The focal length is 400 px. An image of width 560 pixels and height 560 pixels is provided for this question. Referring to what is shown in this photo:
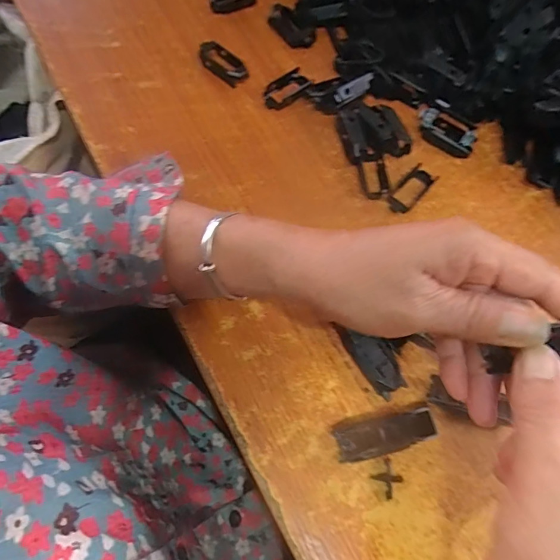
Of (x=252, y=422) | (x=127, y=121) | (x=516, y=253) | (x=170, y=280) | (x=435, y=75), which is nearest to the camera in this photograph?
(x=516, y=253)

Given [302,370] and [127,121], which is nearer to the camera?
[302,370]

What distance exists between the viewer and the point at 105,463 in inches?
9.90

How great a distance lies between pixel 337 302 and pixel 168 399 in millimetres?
262

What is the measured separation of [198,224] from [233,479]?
24.2 cm

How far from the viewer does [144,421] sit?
31.8 cm

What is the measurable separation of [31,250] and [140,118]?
162mm

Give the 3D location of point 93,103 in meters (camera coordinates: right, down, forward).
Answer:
(-0.161, -0.152, 0.349)

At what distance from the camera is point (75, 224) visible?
0.781 ft

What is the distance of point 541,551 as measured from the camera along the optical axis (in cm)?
14.6

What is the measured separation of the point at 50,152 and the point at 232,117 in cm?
16.7

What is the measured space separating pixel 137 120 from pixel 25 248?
160mm

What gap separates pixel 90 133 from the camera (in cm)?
33.6

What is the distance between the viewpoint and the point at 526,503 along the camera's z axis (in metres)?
0.154

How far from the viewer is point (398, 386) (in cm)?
27.6

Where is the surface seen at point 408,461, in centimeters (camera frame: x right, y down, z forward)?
(8.5, 11.9, 26.5)

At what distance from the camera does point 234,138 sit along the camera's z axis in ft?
1.156

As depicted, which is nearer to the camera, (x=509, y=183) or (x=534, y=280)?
(x=534, y=280)

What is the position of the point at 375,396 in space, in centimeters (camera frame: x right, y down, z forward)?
(6.6, 8.1, 27.9)

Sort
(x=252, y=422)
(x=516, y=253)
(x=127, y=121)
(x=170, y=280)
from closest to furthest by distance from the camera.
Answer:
(x=516, y=253), (x=170, y=280), (x=252, y=422), (x=127, y=121)

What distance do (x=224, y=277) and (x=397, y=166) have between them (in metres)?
0.212

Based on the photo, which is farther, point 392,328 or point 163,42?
point 163,42

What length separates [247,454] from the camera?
25.7 centimetres
